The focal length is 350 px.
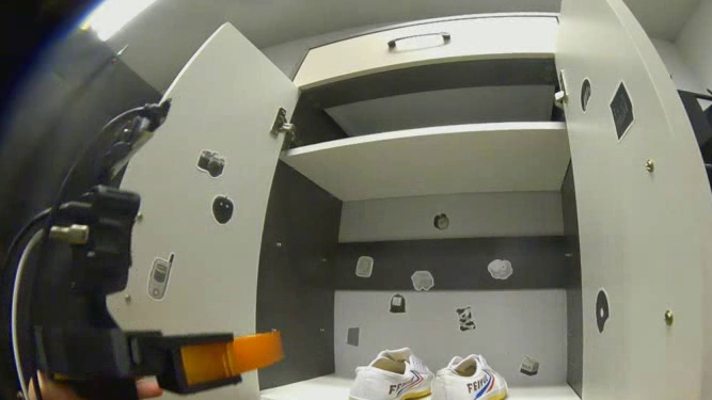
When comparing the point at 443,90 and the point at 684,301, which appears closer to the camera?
the point at 684,301

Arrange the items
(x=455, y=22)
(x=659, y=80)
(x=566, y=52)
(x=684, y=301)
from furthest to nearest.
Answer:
(x=455, y=22)
(x=566, y=52)
(x=659, y=80)
(x=684, y=301)

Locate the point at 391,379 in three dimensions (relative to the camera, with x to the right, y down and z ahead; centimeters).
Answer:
(3.2, 26.5, 39.5)

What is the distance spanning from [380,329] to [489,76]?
63.2cm

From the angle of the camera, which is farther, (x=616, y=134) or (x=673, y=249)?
(x=616, y=134)

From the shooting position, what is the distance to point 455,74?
58.6cm

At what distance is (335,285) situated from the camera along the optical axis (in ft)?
2.575

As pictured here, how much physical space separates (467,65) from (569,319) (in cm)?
58.1

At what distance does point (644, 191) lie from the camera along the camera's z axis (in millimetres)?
160

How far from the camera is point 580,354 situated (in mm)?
401

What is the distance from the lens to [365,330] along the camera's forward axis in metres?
0.715

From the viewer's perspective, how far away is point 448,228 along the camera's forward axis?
2.388ft

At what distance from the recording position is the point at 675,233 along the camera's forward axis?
11.7cm

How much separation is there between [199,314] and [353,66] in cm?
54.4

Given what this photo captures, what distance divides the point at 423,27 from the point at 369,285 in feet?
2.122

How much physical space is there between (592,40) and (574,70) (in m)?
0.102

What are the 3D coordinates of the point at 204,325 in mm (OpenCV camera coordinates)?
(-224, 171, 411)

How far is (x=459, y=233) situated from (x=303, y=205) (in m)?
0.341

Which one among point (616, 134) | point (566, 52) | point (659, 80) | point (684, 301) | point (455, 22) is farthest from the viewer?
point (455, 22)

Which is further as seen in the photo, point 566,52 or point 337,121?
point 337,121

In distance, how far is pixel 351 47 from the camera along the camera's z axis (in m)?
0.679

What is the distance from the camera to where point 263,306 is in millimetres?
544

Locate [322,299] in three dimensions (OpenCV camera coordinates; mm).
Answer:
(-81, 238, 725)
